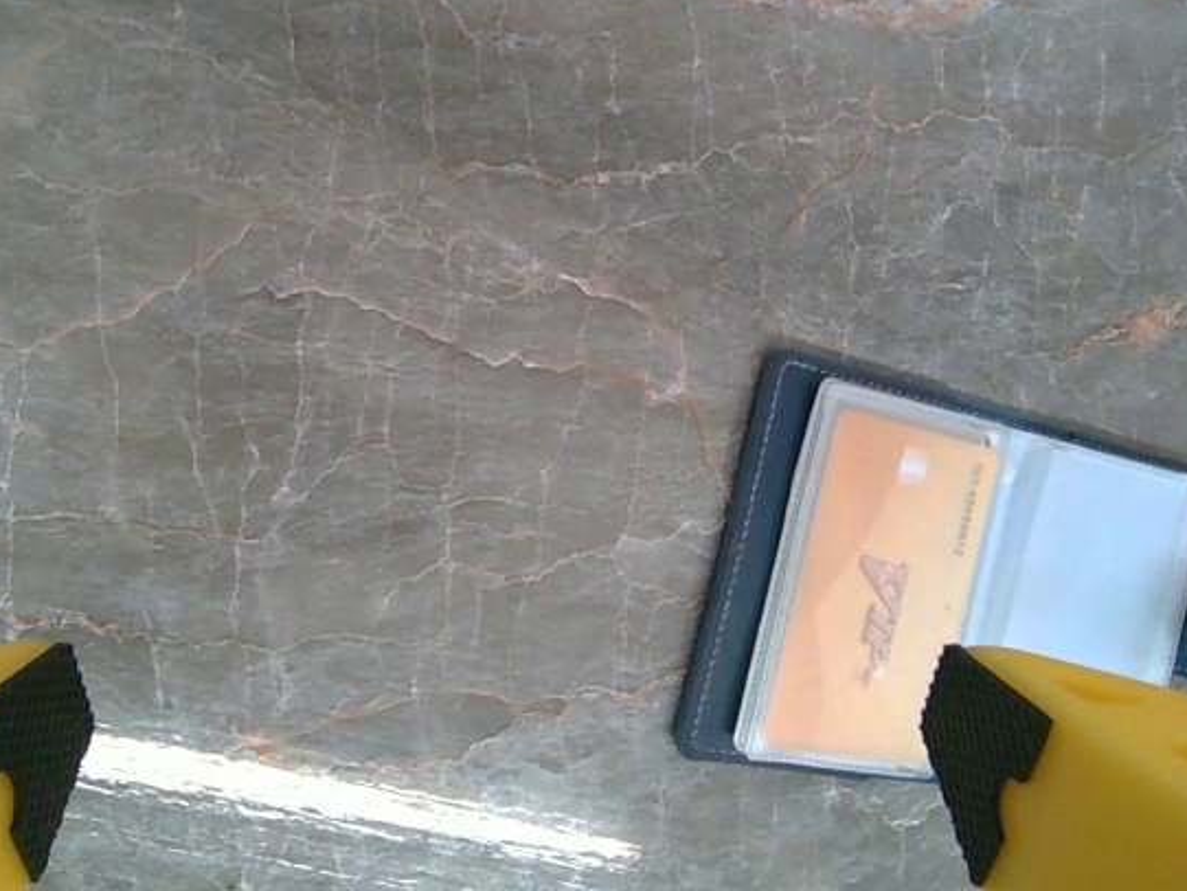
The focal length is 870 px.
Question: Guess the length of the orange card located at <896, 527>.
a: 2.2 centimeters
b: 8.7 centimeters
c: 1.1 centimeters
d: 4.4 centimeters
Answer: b

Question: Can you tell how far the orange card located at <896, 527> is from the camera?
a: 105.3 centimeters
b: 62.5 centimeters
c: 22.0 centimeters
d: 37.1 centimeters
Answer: c

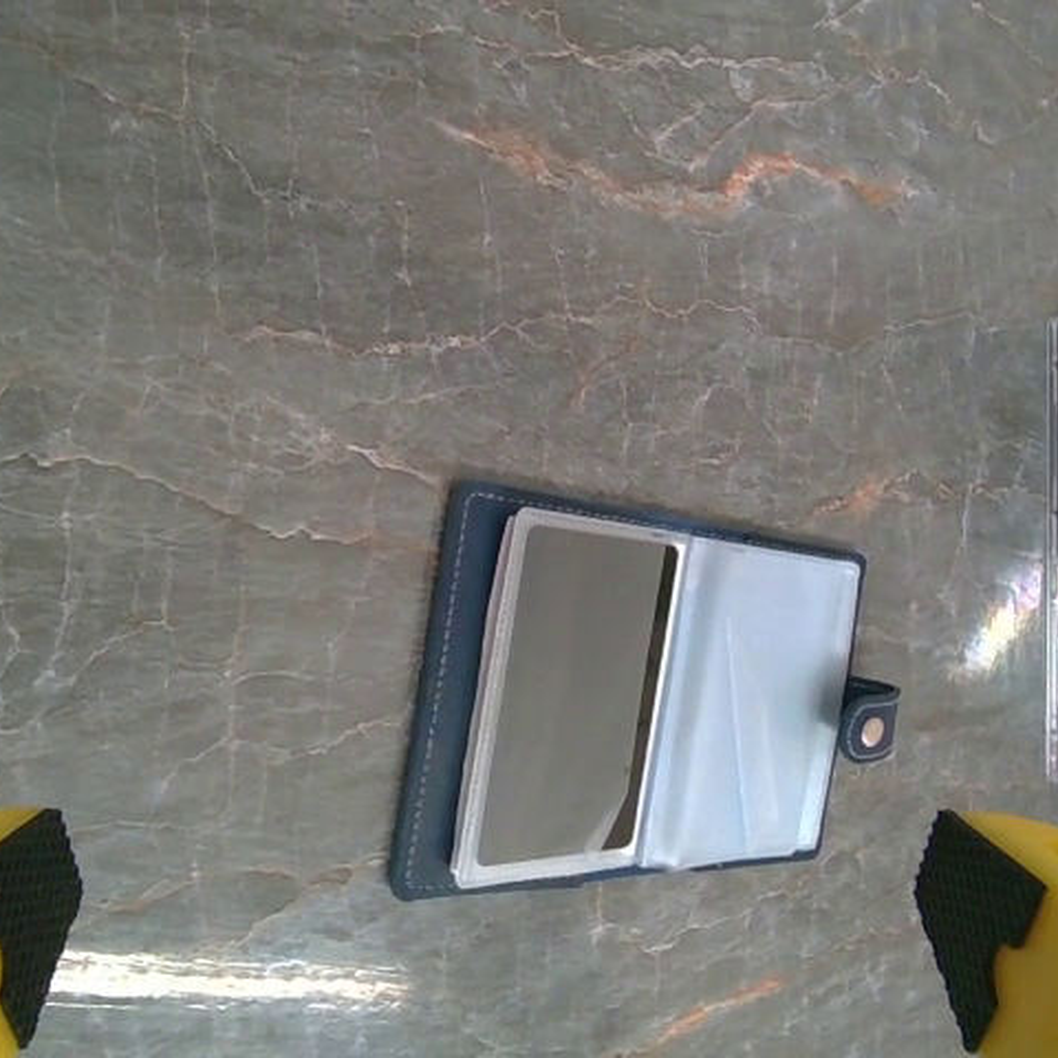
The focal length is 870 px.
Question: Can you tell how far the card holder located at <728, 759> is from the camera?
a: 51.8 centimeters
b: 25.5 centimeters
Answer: b

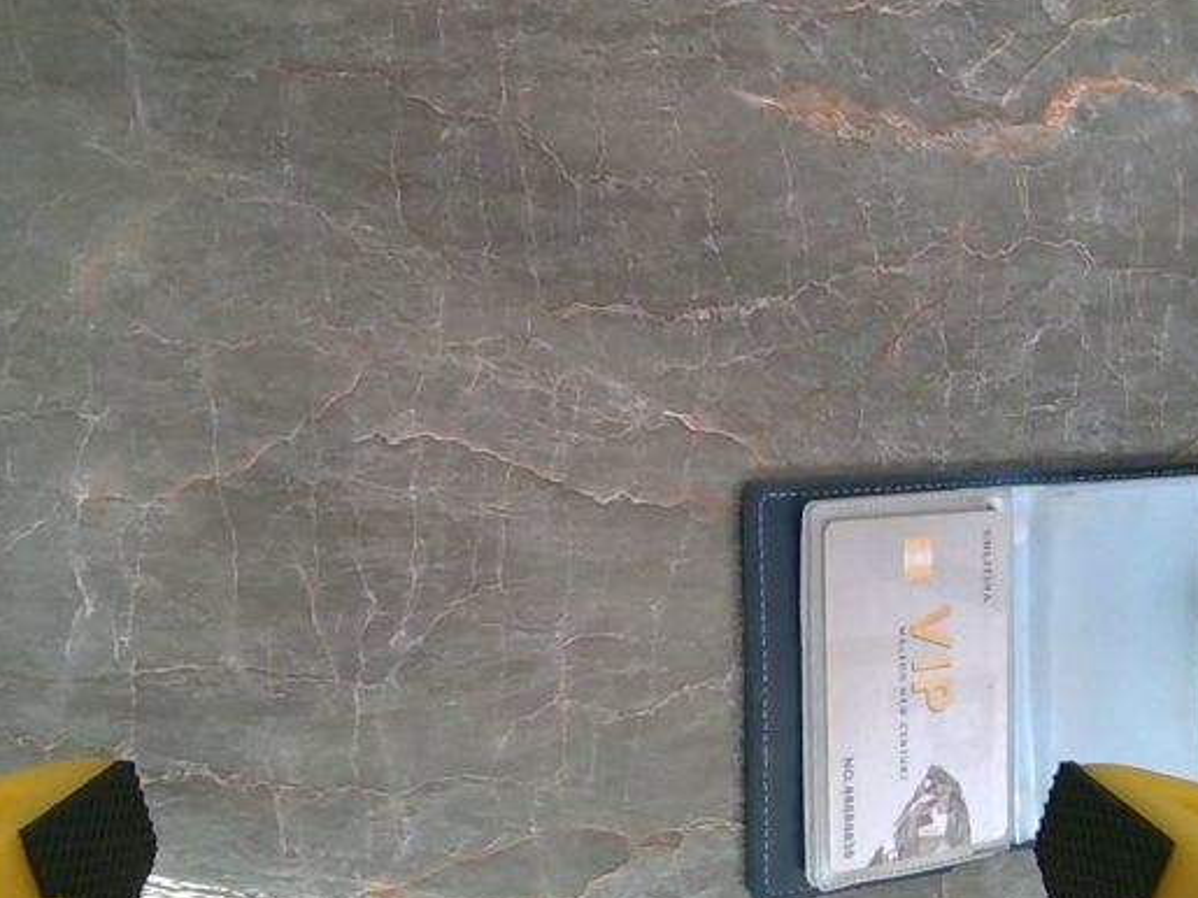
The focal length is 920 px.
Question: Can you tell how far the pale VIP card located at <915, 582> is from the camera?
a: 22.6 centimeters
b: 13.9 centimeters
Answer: a

